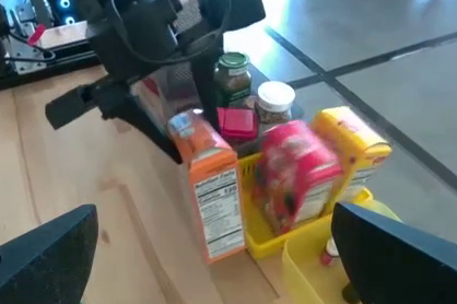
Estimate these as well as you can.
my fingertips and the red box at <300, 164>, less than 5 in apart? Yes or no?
No

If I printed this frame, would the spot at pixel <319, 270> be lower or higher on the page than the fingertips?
The spot at pixel <319, 270> is lower in the frame.

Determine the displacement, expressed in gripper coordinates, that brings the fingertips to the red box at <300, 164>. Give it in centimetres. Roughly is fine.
The TCP reaches the red box at <300, 164> after a tool-frame translation of 9 cm right, 6 cm down and 21 cm forward.

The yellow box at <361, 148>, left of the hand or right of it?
To grasp the yellow box at <361, 148>, the jaws have to slide right.

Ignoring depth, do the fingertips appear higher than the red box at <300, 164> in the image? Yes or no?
No.

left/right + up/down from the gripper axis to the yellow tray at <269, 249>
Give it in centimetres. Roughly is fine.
The sideways and vertical offset from the gripper's axis to the yellow tray at <269, 249> is 7 cm right and 16 cm down.

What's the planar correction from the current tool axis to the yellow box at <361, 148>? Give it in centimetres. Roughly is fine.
In the gripper frame, pointing the fingers straight at the yellow box at <361, 148> calls for a shift of 15 cm right and 5 cm down.

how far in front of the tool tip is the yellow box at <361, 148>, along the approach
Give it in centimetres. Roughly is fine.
The remaining forward travel before the fingers are even with the yellow box at <361, 148> is 23 cm.

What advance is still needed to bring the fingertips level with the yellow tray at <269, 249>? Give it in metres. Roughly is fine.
The approach depth from the fingertips to the yellow tray at <269, 249> is about 0.21 m.

